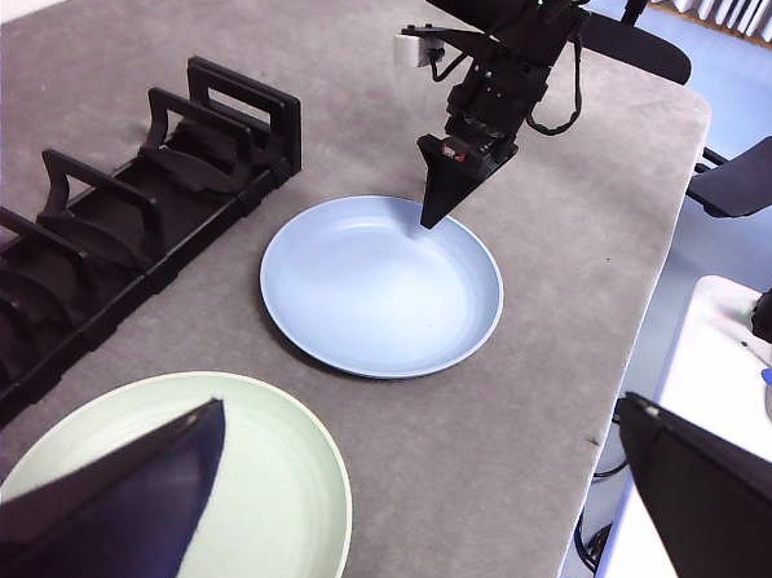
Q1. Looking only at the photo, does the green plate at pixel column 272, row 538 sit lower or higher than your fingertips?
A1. lower

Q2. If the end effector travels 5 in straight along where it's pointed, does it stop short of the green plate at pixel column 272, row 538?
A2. yes

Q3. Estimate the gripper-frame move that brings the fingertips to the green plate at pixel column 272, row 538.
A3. left 3.6 in, then down 7.6 in, then forward 6.7 in

